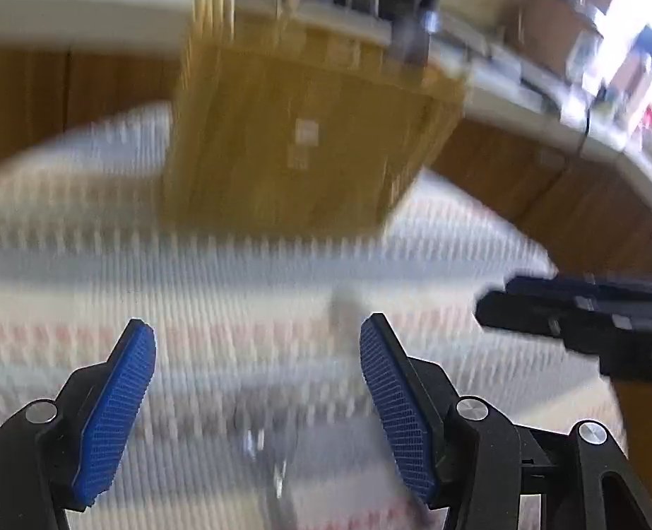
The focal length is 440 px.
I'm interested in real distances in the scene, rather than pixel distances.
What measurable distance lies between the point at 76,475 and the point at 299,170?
0.784 ft

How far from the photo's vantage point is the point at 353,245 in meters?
0.351

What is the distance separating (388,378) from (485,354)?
25.9 cm

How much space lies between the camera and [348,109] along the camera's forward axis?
0.247m

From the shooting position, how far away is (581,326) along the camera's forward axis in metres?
0.145

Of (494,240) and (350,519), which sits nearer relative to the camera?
(350,519)

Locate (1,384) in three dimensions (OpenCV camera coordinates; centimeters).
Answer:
(-16.5, 6.9, 17.4)

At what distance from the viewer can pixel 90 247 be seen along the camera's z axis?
0.251 metres

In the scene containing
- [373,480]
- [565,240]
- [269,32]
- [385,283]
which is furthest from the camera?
[565,240]

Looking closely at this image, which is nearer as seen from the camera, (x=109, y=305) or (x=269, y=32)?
(x=109, y=305)

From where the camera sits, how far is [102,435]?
2.97 inches

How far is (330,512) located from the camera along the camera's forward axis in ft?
0.687

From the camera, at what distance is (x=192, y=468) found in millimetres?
197

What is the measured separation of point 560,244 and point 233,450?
3.346ft

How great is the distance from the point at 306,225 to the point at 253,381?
5.03 inches

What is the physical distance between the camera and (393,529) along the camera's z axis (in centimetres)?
21.5

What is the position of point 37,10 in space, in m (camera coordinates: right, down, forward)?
(-0.227, -0.202, 0.247)
